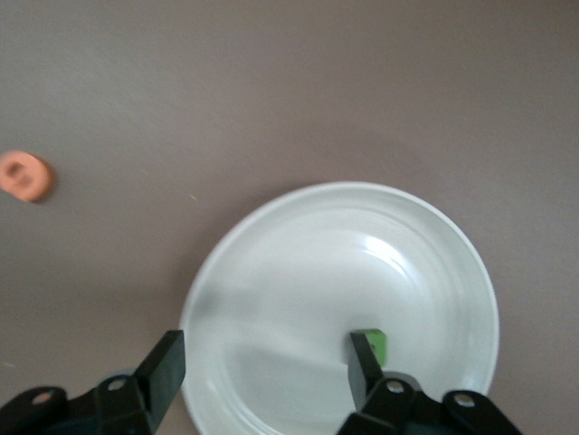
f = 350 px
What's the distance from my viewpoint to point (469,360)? 0.229 m
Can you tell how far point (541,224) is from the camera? 0.251 m
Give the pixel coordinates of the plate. (298,263)
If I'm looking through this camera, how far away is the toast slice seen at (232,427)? no toast slice in this image
